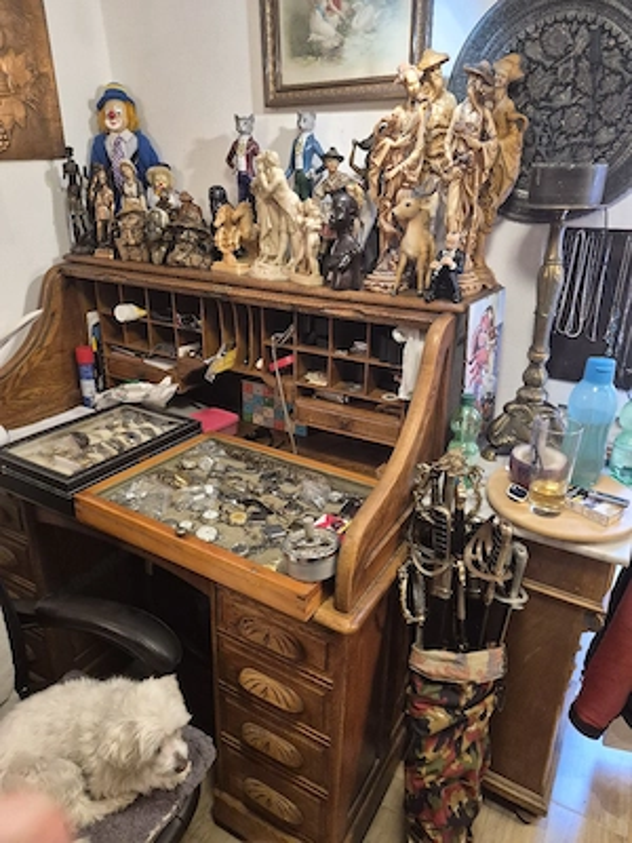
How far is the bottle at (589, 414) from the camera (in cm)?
126.6
